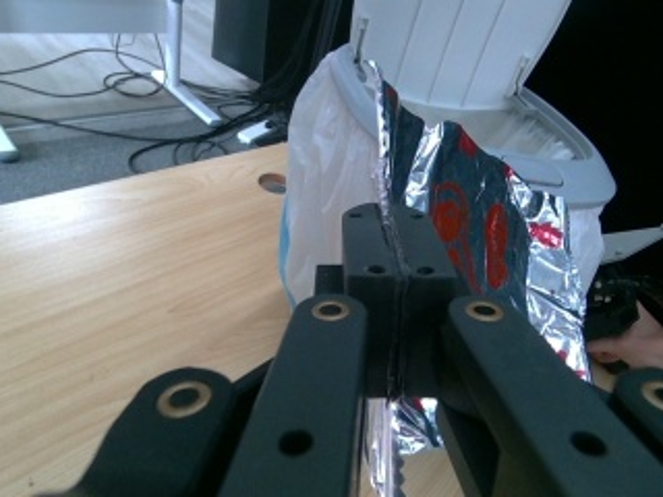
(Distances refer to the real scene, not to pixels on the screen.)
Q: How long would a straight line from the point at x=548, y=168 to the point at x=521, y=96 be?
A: Roughly 14.9 centimetres.
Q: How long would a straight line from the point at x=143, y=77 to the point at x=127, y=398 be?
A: Roughly 212.3 centimetres.
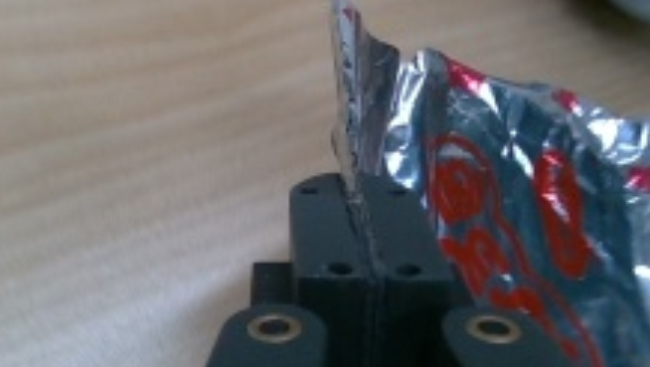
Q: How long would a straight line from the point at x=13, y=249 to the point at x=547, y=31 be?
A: Roughly 20.1 centimetres.
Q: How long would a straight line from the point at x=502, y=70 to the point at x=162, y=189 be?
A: Roughly 12.9 centimetres.
